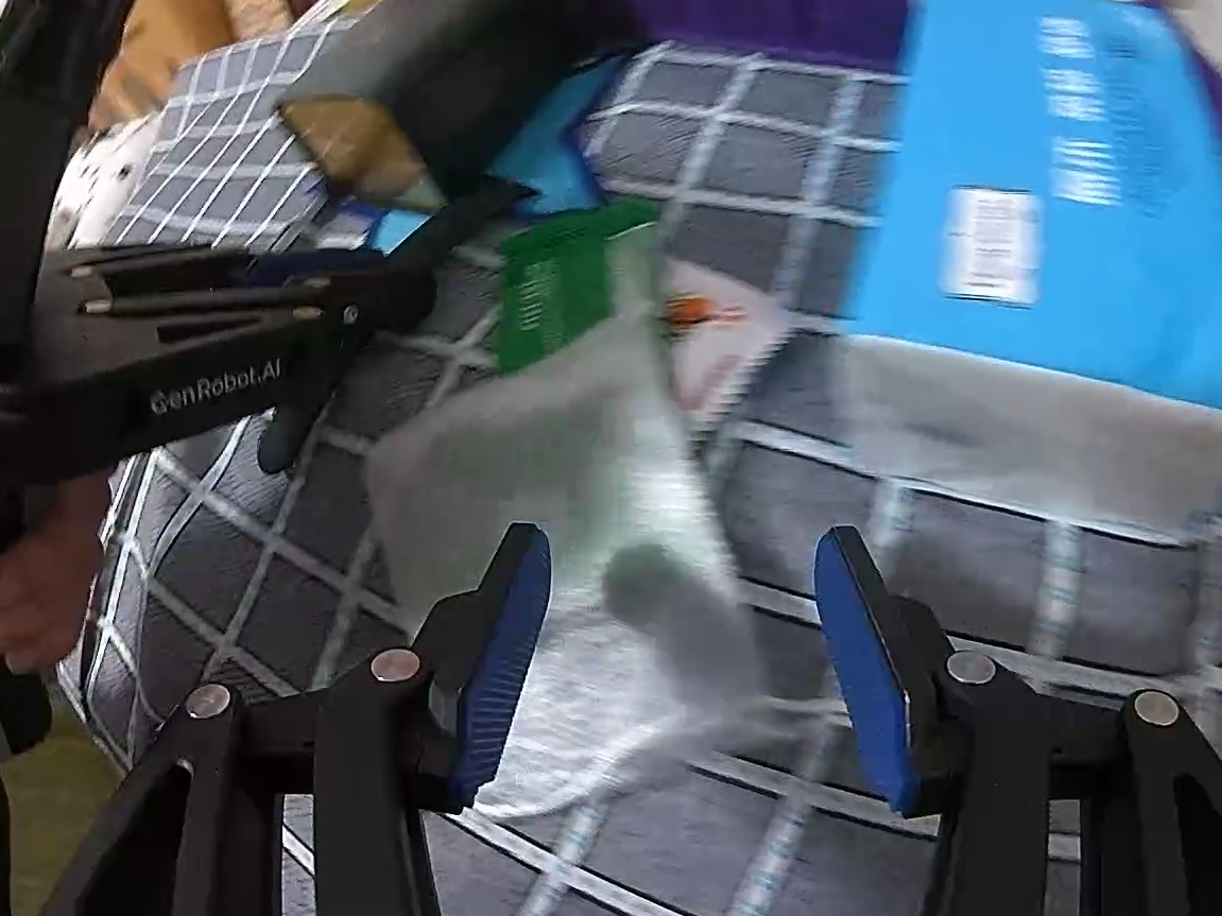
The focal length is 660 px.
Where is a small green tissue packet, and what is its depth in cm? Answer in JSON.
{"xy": [577, 272], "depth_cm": 19.6}
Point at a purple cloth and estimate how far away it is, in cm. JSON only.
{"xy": [819, 18], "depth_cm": 22.0}
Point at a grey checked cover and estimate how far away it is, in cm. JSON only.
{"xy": [754, 895], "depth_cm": 10.4}
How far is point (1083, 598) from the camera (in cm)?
12.1
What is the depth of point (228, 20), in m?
0.70
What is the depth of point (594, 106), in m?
0.25
